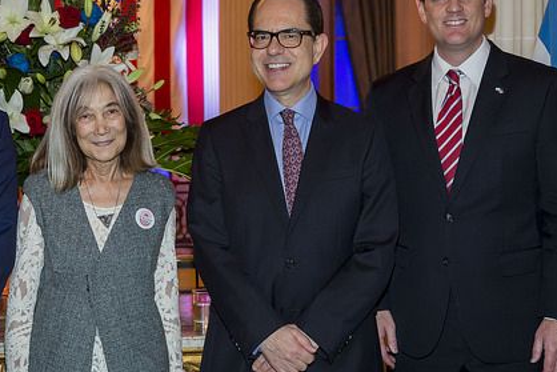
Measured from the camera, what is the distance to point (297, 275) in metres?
2.75

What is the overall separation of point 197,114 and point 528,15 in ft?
19.9

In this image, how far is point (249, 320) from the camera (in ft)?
8.77

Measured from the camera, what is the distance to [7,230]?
2.80 meters

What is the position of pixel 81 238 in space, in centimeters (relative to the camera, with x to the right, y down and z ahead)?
(-54, 14, 269)

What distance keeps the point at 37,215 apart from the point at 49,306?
0.83 feet

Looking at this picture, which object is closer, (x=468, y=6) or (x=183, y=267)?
(x=468, y=6)

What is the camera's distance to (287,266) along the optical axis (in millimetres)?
2756

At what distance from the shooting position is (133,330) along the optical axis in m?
2.69

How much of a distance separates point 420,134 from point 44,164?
44.2 inches

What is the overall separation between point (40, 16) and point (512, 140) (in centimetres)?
153

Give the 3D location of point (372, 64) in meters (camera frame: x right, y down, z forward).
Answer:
(0.99, -1.28, 10.36)

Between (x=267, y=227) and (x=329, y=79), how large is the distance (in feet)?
25.1

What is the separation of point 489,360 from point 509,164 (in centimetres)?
57

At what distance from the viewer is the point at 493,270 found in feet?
9.48

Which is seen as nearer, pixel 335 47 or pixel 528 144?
pixel 528 144

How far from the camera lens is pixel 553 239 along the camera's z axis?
2.86 metres

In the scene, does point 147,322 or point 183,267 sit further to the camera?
point 183,267

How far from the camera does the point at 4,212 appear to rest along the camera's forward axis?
9.22ft

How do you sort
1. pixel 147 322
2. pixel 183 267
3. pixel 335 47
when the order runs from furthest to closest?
pixel 335 47
pixel 183 267
pixel 147 322

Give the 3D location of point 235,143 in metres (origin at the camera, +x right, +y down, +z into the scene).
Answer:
(-0.13, -0.13, 2.87)

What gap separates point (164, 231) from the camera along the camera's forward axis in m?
2.82

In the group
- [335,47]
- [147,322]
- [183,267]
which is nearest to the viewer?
[147,322]
